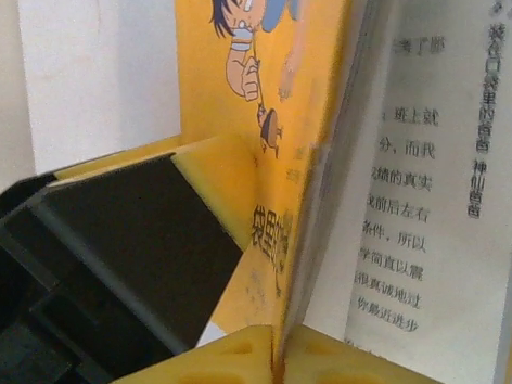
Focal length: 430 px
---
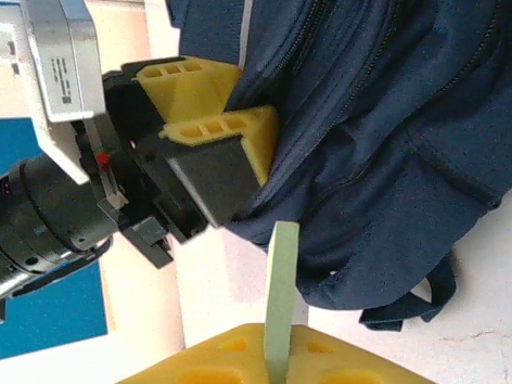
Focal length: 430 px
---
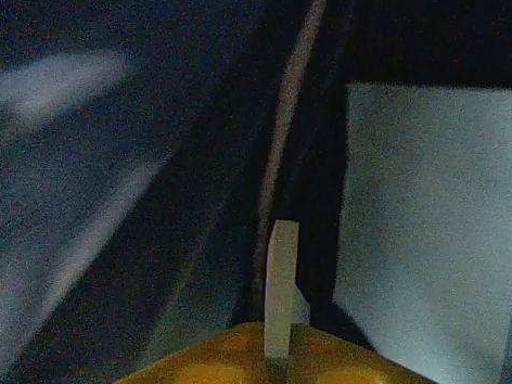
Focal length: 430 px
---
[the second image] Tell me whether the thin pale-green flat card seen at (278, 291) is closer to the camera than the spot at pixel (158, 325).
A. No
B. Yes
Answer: B
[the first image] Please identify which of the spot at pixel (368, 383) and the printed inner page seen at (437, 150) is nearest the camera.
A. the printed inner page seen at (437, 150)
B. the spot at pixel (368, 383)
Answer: B
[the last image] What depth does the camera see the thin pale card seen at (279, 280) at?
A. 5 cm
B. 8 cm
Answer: B
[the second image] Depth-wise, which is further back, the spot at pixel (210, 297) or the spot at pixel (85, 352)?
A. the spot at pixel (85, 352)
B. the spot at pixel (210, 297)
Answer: A
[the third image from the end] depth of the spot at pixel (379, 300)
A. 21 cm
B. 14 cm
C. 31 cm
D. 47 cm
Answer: B
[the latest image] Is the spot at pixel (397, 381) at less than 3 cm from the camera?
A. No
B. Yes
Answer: A
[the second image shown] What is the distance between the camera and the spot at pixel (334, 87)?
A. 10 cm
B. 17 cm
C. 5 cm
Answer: B
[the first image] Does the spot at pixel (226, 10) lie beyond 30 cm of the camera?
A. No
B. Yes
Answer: A
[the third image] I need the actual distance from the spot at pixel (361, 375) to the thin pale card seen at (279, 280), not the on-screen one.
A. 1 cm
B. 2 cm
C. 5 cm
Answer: B
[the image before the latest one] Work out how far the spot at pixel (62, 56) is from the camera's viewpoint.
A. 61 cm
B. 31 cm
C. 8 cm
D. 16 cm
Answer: D
